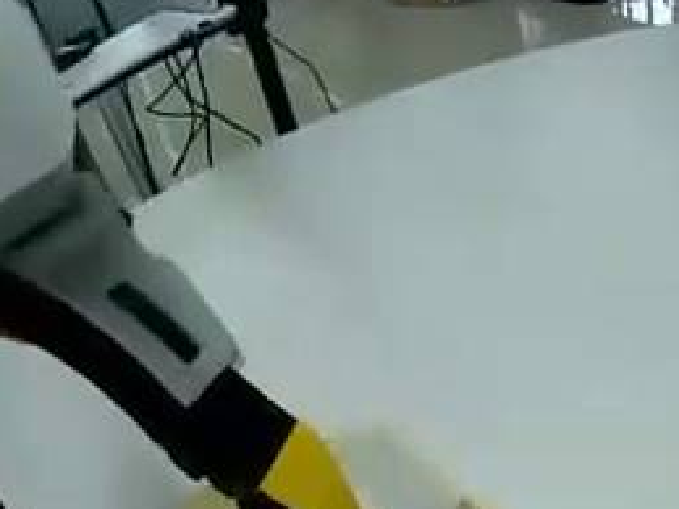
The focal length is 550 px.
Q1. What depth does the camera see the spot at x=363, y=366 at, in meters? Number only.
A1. 0.311

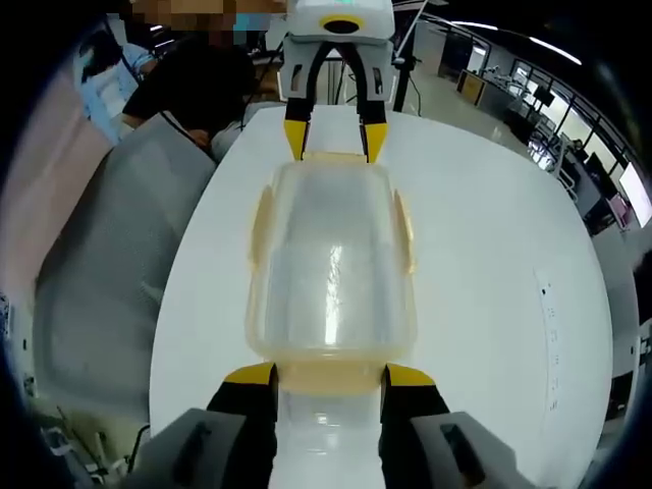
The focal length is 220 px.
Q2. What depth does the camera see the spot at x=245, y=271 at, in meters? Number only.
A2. 0.239

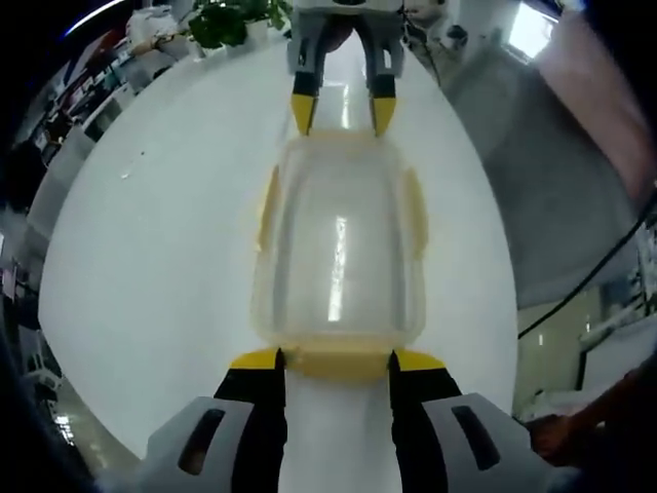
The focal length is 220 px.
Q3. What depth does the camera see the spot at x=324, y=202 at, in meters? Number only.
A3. 0.198

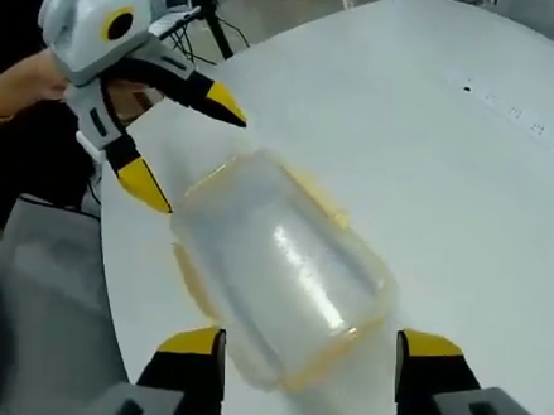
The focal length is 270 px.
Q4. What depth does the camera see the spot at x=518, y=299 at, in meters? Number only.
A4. 0.149

